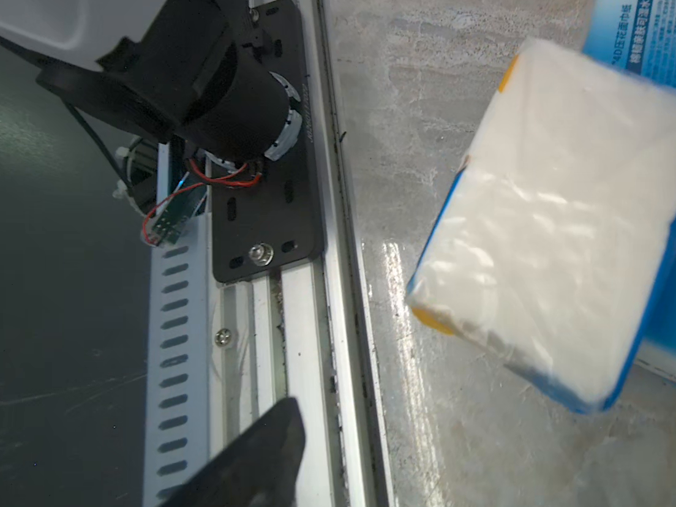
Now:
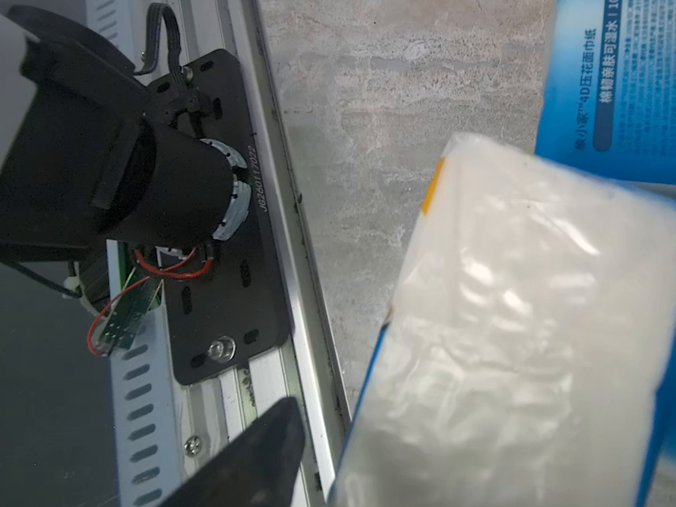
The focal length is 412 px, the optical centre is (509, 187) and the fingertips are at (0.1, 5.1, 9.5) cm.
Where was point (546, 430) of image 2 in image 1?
[585, 244]
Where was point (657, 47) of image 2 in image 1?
out of view
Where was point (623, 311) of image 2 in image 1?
[650, 168]
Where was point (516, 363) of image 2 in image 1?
[565, 196]
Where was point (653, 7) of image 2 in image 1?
out of view
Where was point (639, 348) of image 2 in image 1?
[660, 193]
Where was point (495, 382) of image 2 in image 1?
[547, 208]
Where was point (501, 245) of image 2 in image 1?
[559, 117]
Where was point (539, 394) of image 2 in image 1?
[581, 219]
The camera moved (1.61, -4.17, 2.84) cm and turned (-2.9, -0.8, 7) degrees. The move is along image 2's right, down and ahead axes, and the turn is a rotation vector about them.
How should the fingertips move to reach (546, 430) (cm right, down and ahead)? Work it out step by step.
In image 1: (585, 244)
Lens distortion: small
Corrected for the turn = (585, 244) rotated by (2.9, 0.8, -7) degrees = (596, 213)
Shift in y = 213 - 430 = -217 px
Pixels from centre = 213 - 187 = 26 px
Depth = (focal length * move down - pixels from centre * move ahead) / shift = (412 * (-4.17) - 26 * 2.84) / (-217) = (-1718.04 - 73.84) / (-217) = -1791.88 / (-217) = 8.3 cm
Right of the camera ≈ 0.8 cm
Down from the camera ≈ 4.6 cm
Offset = (right, down, depth) - fingertips = (0.8, 4.6, 8.3) - (0.1, 5.1, 9.5) = (0.7, -0.5, -1.2) cm
Between the fingers? maybe
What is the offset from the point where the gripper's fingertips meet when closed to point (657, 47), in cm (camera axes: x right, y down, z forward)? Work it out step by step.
In image 1: out of view, so can't triangulate
Estimated depth ≈ 17.4 cm
Right of the camera ≈ 6.3 cm
Down from the camera ≈ -5.5 cm
Offset = (right, down, depth) - fingertips = (6.3, -5.5, 17.4) - (0.1, 5.1, 9.5) = (6.2, -10.6, 7.9) cm
Between the fingers? no
